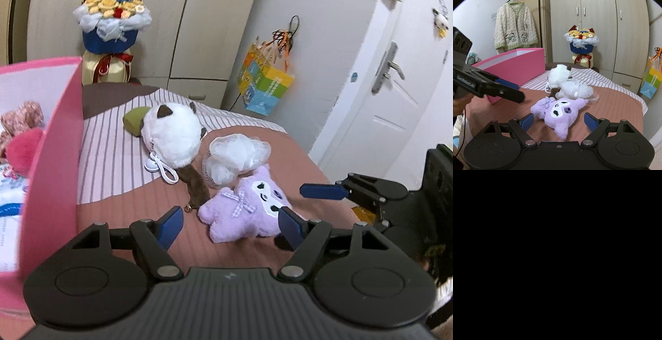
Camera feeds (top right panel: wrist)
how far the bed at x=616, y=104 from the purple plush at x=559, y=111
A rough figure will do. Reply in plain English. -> Between the bed at x=616, y=104 and the purple plush at x=559, y=111, the distance is 0.17 metres.
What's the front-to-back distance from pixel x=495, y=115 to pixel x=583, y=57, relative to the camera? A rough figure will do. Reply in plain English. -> The camera's distance to pixel x=583, y=57 is greater than its distance to pixel x=495, y=115 by 0.54 metres.
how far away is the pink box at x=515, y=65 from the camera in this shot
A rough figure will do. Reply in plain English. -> Measured from the camera, the pink box at x=515, y=65 is 0.29 metres away.
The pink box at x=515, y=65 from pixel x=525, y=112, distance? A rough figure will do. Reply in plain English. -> In the real scene, the pink box at x=515, y=65 and pixel x=525, y=112 are separated by 0.16 metres, point to point.
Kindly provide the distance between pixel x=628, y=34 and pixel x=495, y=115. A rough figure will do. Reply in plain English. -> The 3D distance between pixel x=628, y=34 and pixel x=495, y=115 comes to 1.07 metres.
